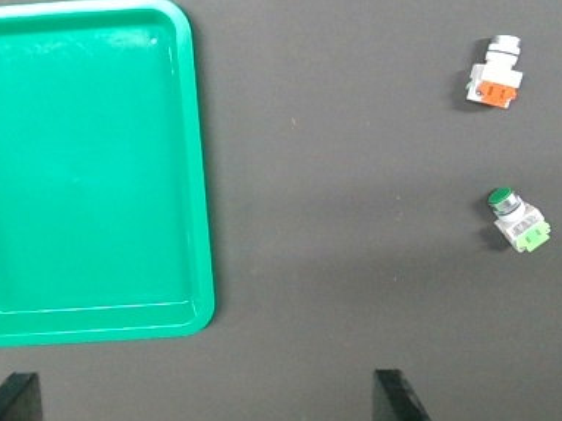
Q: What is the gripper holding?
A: Nothing
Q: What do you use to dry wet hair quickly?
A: A hair dryer
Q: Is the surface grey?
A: Yes, the surface is grey.
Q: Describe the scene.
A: A green plastic tray lies on a plain grey surface at the left, with nothing in the part that shows. Two small, mostly white plastic parts sit apart on the right, one with an orange section and the other with green ends. Dark gripper tips show at the bottom edge.
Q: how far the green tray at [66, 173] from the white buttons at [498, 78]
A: approximately 16.6in
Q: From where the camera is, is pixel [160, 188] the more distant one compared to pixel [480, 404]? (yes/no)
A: no
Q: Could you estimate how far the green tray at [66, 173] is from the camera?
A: approximately 21.9in
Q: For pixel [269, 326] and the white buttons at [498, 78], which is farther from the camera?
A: pixel [269, 326]
